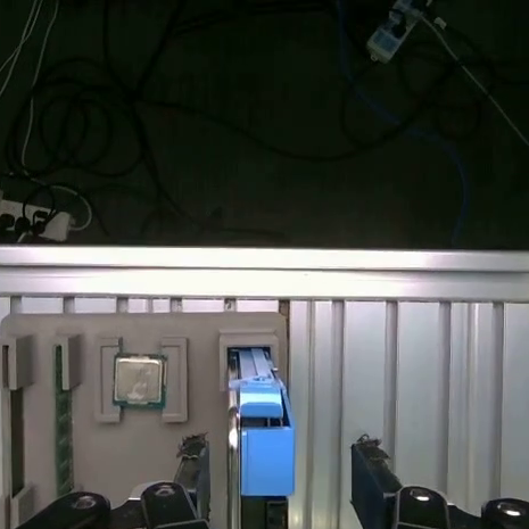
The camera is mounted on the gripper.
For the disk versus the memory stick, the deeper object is the memory stick.
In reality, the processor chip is 4 centimeters wide.
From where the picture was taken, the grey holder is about 32 centimeters away.
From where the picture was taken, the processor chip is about 31 centimeters away.
